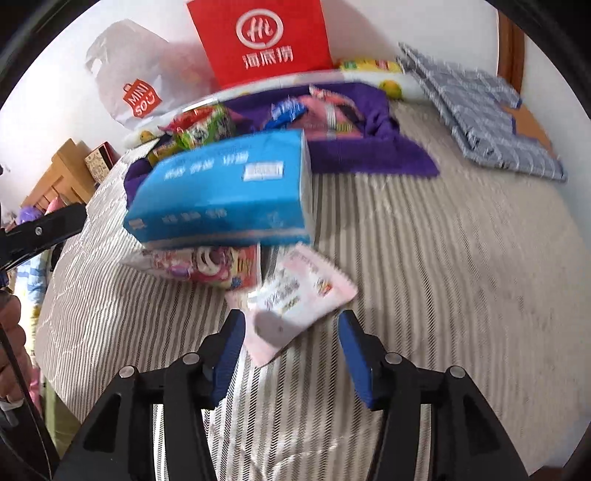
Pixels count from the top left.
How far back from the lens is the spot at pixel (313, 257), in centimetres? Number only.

15.4

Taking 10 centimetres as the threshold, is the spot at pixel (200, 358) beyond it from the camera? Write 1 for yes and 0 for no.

0

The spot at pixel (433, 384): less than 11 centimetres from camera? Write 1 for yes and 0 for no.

1

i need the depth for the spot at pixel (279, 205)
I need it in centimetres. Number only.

13.2

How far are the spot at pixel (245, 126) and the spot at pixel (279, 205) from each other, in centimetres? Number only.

24.3

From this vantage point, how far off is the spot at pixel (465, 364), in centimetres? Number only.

10.3

